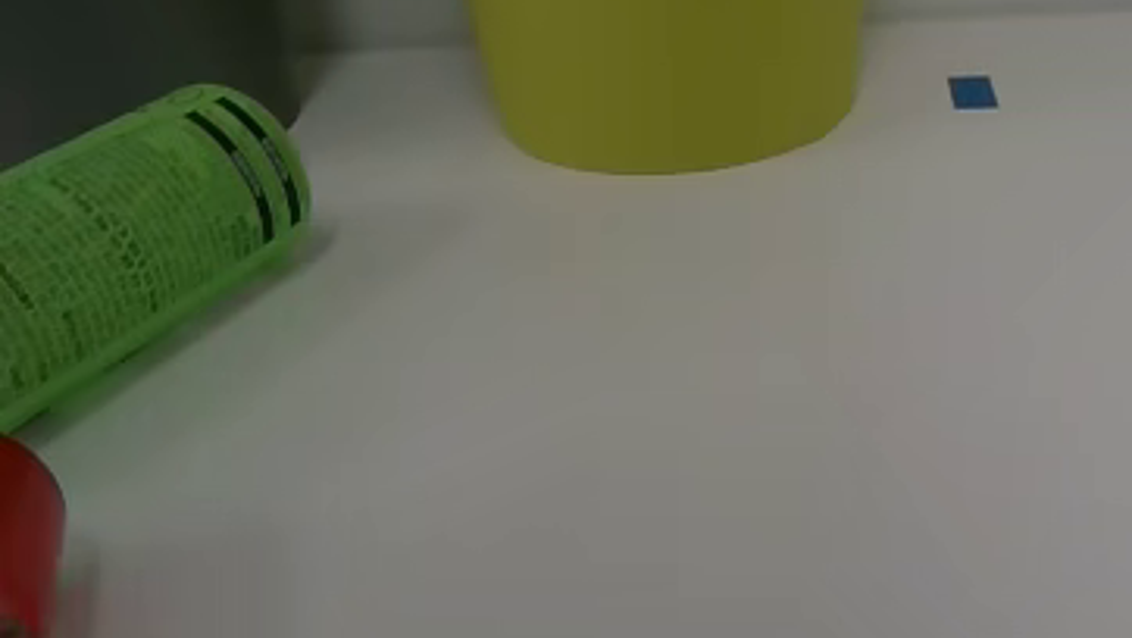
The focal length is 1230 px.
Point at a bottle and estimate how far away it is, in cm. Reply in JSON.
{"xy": [101, 248], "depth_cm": 34.9}
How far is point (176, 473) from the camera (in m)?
0.335
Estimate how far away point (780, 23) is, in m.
0.461
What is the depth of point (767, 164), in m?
0.486
